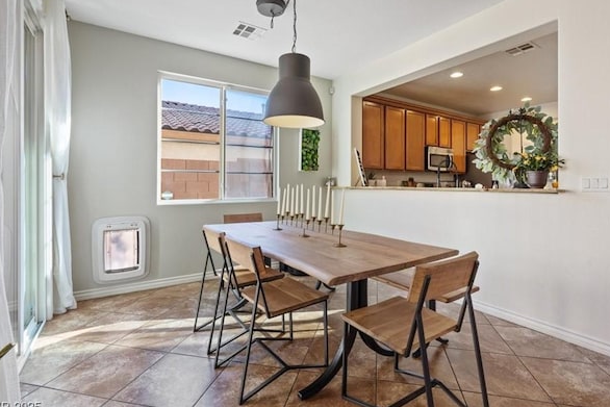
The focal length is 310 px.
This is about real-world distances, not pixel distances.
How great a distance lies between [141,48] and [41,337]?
2803 mm

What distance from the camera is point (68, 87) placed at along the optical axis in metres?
2.68

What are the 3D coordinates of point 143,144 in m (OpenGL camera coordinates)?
(-1.72, 0.64, -3.40)

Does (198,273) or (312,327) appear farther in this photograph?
(198,273)

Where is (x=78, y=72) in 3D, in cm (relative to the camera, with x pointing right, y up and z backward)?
(-215, 125, -305)

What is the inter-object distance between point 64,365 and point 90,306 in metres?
1.06

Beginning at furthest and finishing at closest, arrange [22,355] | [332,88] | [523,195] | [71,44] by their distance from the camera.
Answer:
[332,88]
[71,44]
[523,195]
[22,355]

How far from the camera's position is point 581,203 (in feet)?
7.06

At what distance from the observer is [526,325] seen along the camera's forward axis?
249 cm

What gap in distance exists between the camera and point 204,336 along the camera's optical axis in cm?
237

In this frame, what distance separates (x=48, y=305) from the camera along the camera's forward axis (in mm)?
2669

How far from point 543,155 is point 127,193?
387cm

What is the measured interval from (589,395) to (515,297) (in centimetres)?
99

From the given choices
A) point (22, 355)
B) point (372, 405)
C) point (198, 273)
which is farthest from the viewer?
point (198, 273)

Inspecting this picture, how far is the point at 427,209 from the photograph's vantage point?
330 cm

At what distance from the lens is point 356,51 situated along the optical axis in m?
3.63

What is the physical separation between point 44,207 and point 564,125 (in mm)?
4059

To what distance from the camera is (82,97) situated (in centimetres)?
307

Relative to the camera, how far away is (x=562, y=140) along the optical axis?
2.26 meters

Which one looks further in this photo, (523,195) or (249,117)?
(249,117)

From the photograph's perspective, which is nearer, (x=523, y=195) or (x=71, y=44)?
(x=523, y=195)

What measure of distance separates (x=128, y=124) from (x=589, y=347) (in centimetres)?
438

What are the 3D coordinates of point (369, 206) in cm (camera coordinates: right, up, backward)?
(83, -4, -403)
